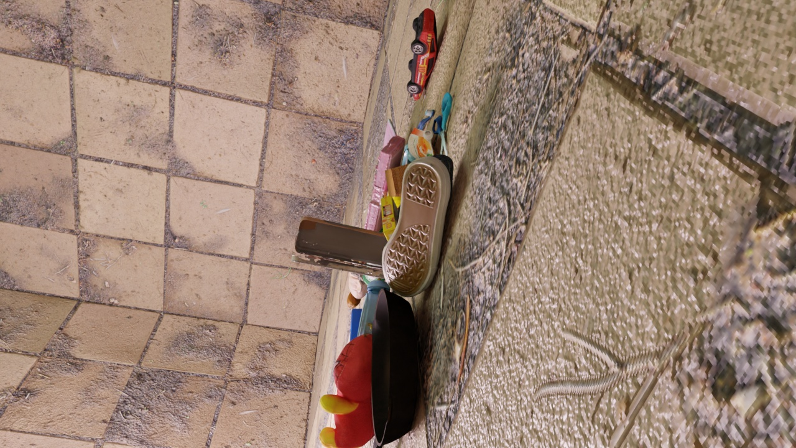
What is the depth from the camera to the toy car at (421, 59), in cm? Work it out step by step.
Opposite edges: (427, 8), (417, 99)
True size across the line of sight ≈ 19.1 cm
Size in pixels = √((427 - 417)² + (99 - 8)²) = 92 px
Focal length ≈ 570 px
Distance = focal length · true size / size in pixels = 570 · 19.1 / 92 = 118.3 cm
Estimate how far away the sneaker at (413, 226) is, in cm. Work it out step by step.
Opposite edges: (430, 156), (402, 296)
True size across the line of sight ≈ 21.0 cm
Size in pixels = √((430 - 402)² + (296 - 156)²) = 143 px
Distance = focal length · true size / size in pixels = 570 · 21.0 / 143 = 83.7 cm
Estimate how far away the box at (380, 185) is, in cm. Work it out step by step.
Opposite edges: (393, 127), (368, 229)
True size across the line of sight ≈ 24.6 cm
Size in pixels = √((393 - 368)² + (229 - 127)²) = 105 px
Distance = focal length · true size / size in pixels = 570 · 24.6 / 105 = 133.5 cm
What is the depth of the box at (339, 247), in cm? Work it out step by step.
Opposite edges: (295, 238), (381, 254)
True size across the line of sight ≈ 17.4 cm
Size in pixels = √((381 - 295)² + (254 - 238)²) = 87 px
Distance = focal length · true size / size in pixels = 570 · 17.4 / 87 = 114.0 cm
